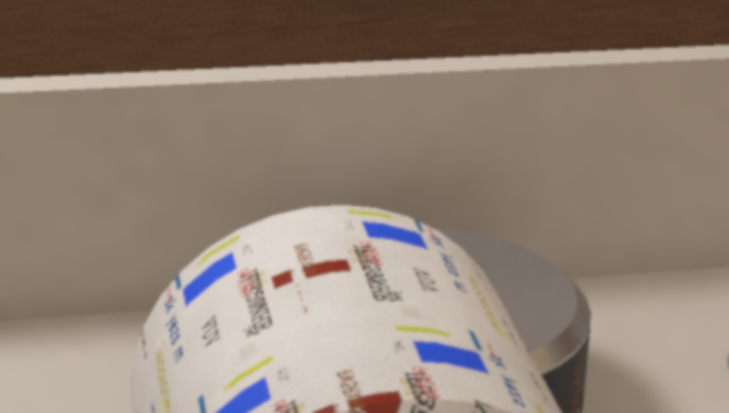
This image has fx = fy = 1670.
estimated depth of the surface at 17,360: 47.7 cm
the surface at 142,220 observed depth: 49.2 cm
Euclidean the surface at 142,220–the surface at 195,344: 15.8 cm
